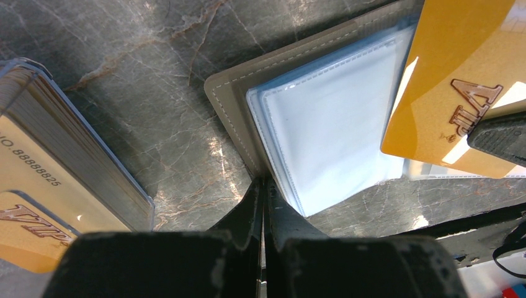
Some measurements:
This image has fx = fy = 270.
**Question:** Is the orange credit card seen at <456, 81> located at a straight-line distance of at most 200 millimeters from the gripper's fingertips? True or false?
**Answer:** True

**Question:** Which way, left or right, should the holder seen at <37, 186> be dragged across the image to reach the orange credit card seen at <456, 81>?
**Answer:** Right

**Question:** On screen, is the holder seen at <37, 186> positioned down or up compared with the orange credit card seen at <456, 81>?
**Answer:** Down

